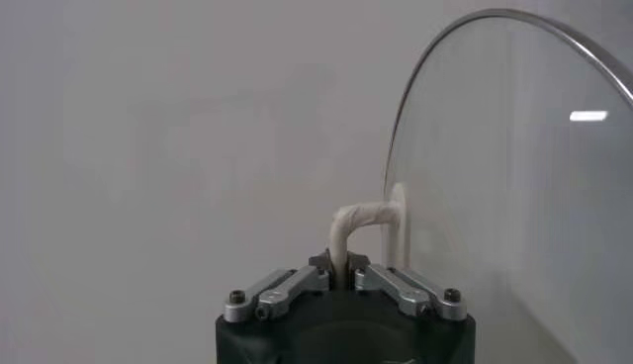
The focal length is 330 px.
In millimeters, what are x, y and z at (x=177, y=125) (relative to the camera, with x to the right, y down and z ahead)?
(-228, -95, 527)

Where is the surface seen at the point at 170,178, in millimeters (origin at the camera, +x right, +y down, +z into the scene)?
(-244, -8, 536)

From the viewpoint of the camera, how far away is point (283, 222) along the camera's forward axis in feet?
1.771

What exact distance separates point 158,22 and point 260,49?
0.552ft

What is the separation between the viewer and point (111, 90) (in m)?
0.526

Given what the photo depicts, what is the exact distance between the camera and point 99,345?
1.849ft

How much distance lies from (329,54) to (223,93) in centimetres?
18.0

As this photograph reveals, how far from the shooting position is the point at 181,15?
506mm

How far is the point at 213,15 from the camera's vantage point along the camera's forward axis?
1.654ft

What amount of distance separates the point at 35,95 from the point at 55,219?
0.204 metres

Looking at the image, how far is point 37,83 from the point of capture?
1.710ft

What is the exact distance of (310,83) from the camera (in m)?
0.511

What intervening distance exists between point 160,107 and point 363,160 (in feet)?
1.114

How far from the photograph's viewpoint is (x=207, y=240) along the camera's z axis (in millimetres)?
547

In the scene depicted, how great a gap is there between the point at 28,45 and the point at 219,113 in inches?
12.74

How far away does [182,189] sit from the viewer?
0.538 metres

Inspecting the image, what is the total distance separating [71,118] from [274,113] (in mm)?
333

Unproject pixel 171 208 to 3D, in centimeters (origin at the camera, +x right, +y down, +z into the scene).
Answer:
(-24.5, 4.1, 54.2)
